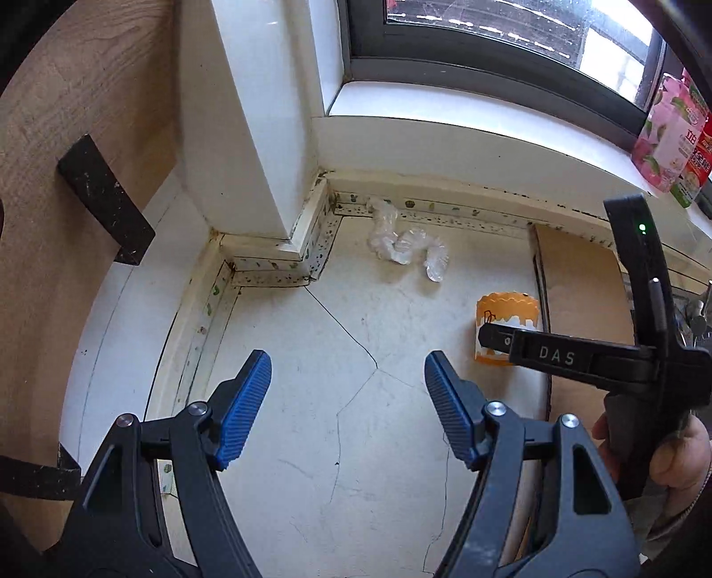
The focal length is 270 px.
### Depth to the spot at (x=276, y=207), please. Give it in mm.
221 millimeters

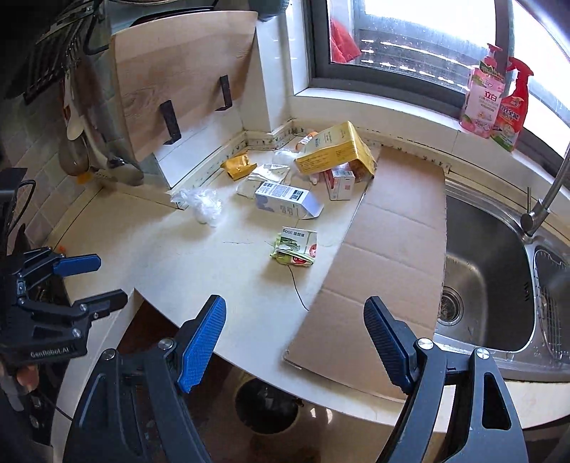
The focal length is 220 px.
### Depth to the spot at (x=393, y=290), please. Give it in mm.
288 millimeters

